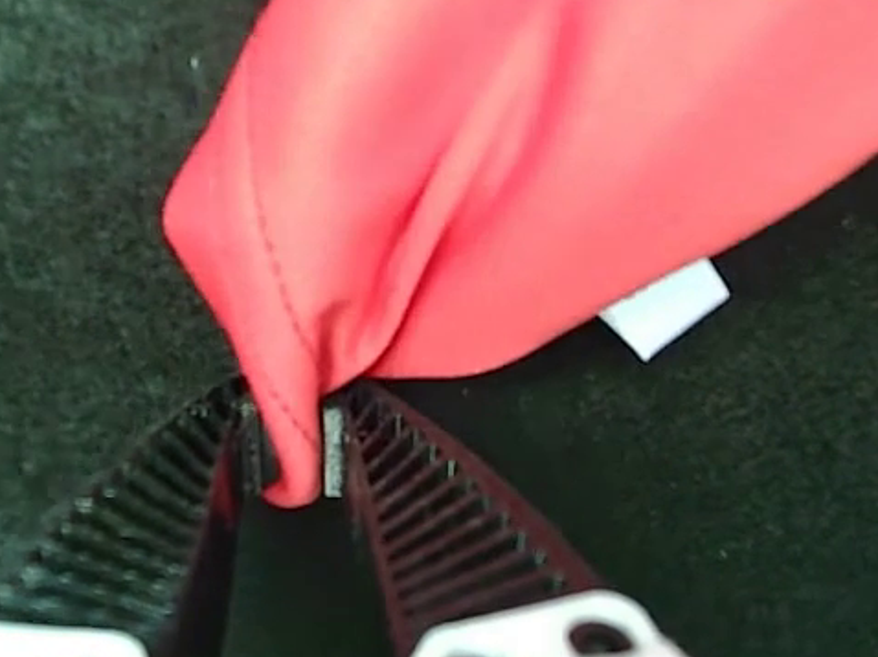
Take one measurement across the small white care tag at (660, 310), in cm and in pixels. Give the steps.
Physical size ≈ 1.8 cm
Opposite edges: (623, 337), (717, 272)
Size in pixels = sqrt((717 - 623)^2 + (337 - 272)^2) = 114 px
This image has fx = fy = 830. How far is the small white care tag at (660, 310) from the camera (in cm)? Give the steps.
Distance = focal length * physical size / size in pixels = 830 * 1.8 / 114 = 13.1 cm
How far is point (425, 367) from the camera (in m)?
0.128
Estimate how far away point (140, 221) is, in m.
0.132
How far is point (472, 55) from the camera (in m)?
0.115
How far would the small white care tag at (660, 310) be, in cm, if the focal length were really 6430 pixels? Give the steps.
Distance = focal length * physical size / size in pixels = 6430 * 1.8 / 114 = 101.5 cm
